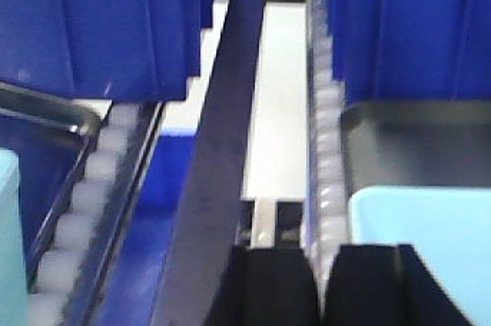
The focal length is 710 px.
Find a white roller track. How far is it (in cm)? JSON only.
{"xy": [75, 233], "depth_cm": 46.7}
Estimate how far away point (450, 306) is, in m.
0.096
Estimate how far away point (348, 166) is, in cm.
54.5
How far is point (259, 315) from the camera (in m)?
0.095
